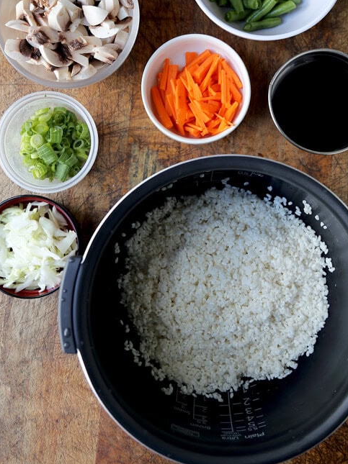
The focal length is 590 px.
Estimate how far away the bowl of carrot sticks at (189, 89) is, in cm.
50.9
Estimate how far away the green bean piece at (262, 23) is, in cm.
51.1
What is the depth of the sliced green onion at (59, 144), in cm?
51.3
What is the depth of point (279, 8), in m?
0.51
